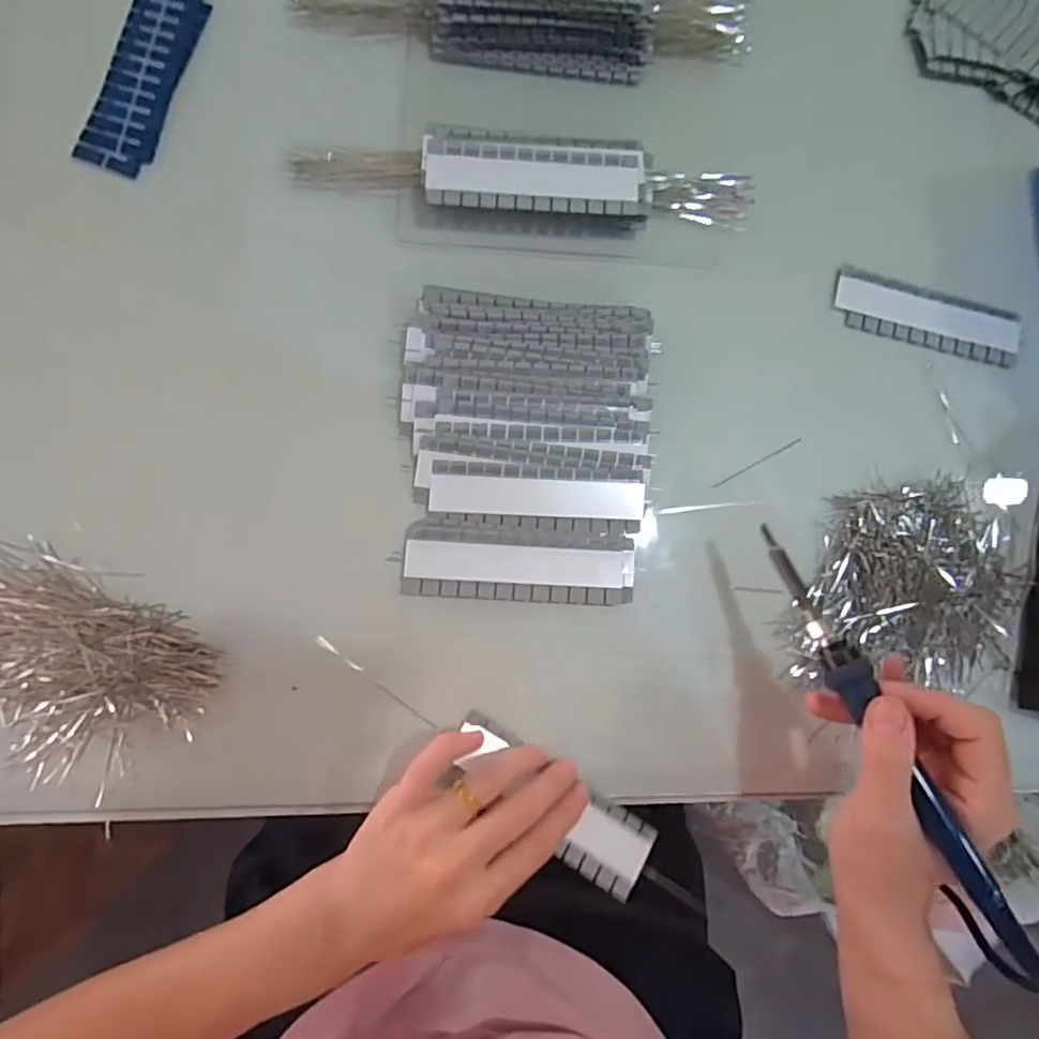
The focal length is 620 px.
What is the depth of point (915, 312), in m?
0.401
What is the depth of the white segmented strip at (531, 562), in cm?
36.3
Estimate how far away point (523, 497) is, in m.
0.363
